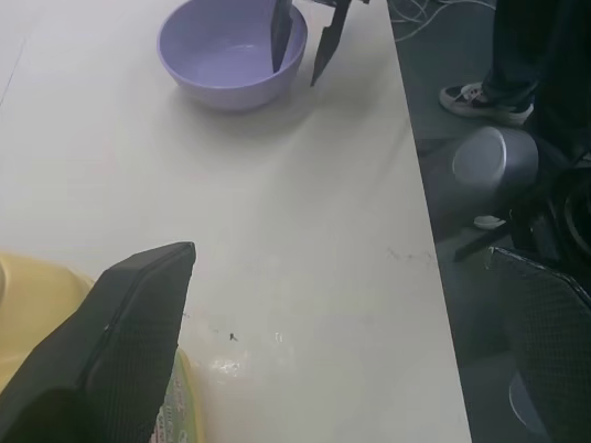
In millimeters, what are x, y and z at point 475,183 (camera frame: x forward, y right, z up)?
(431, 181, 38)

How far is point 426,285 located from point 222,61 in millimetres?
285

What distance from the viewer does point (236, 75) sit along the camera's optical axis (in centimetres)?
41.9

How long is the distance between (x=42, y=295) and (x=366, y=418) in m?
0.215

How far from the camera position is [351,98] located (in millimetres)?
398

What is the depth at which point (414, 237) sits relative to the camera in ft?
1.083

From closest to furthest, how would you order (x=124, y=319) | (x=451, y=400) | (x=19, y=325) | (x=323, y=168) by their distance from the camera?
(x=124, y=319), (x=19, y=325), (x=451, y=400), (x=323, y=168)

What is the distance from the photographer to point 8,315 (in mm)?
119

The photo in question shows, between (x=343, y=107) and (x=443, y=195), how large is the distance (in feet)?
0.504

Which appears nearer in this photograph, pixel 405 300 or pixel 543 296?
pixel 543 296

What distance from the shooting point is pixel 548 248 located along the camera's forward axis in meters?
0.367

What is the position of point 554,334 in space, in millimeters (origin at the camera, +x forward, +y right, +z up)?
(71, 44, -19)

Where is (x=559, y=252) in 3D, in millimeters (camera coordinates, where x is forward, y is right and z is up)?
(351, 220, -26)

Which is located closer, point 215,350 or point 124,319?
point 124,319

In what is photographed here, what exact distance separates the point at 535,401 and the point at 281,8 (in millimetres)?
345

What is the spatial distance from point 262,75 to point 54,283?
0.330 m

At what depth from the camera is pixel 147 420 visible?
0.243ft

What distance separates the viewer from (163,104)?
1.347 feet

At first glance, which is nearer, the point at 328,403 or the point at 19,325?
the point at 19,325

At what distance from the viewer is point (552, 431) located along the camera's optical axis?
0.232ft

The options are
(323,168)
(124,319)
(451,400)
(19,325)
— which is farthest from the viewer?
(323,168)

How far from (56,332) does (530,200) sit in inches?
16.70

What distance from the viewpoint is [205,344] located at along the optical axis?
11.87 inches
